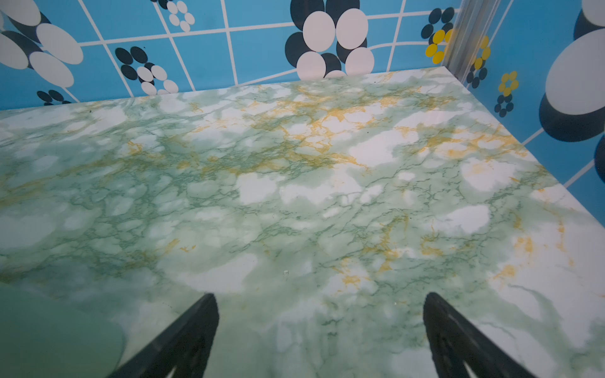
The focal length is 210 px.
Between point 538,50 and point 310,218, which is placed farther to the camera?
point 538,50

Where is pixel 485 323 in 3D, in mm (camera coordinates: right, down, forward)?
(111, 88, 142)

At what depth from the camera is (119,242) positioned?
0.194 metres

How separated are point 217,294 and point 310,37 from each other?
0.380m

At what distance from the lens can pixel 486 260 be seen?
16.7 cm

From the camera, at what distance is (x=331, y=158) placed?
0.806ft

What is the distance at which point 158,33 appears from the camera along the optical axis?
1.131 ft

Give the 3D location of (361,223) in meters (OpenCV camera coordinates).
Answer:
(0.039, 0.034, 0.193)

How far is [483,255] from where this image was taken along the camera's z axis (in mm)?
170

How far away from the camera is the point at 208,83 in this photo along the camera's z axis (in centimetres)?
40.3

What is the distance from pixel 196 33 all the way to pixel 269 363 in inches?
17.20

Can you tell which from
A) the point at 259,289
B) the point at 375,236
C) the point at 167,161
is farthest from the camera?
the point at 167,161

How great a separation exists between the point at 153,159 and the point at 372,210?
0.269 m

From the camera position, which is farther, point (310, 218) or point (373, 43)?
point (373, 43)

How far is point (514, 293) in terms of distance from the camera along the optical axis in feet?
0.498

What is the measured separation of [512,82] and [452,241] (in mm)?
286

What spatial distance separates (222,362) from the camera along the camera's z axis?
13.8 centimetres

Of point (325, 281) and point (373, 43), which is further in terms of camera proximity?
point (373, 43)

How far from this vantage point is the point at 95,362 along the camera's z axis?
0.446ft

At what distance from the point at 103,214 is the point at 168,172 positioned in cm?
6.9

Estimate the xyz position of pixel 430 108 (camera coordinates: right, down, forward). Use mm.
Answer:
(155, -99, 297)

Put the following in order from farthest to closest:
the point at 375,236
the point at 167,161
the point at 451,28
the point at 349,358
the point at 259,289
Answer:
the point at 451,28
the point at 167,161
the point at 375,236
the point at 259,289
the point at 349,358

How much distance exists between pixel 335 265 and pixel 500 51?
0.397 meters
